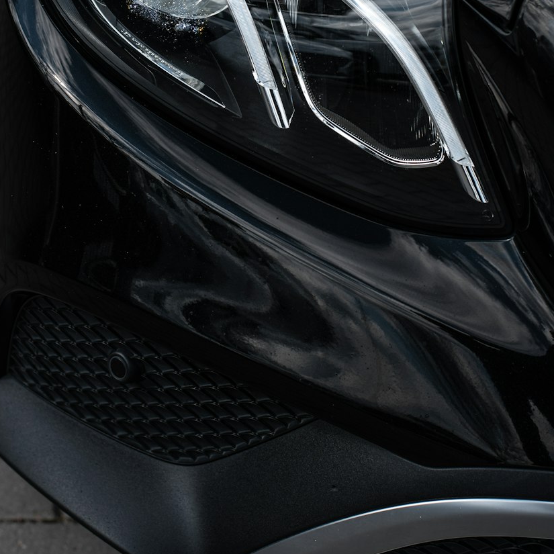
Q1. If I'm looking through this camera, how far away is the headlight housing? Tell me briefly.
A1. It's about 4.0 feet away.

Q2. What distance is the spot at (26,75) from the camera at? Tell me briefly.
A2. The spot at (26,75) sits about 4.2 feet away.

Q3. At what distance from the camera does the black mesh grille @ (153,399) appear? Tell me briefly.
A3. I'd estimate 4.3 feet.

